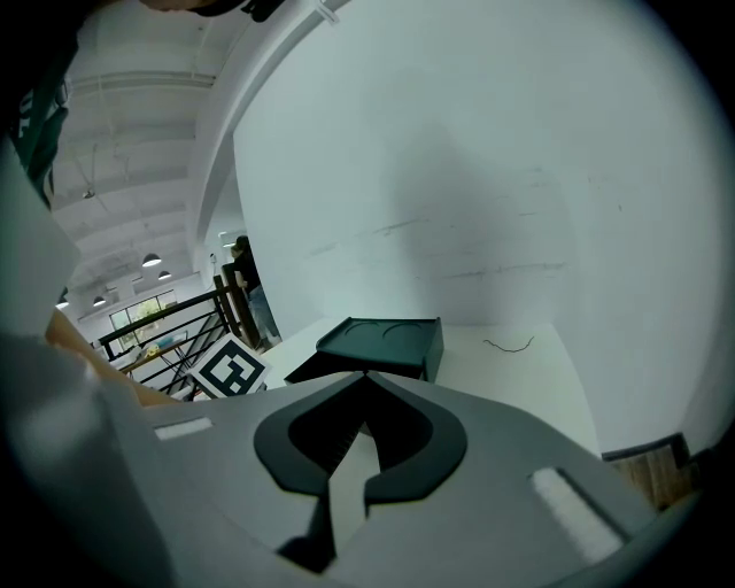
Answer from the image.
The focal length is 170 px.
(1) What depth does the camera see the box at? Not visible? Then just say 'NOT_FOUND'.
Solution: 33.8 cm.
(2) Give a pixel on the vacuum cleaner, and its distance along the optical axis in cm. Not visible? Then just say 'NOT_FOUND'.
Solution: NOT_FOUND
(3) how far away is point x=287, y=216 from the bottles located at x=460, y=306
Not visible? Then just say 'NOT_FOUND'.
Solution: NOT_FOUND
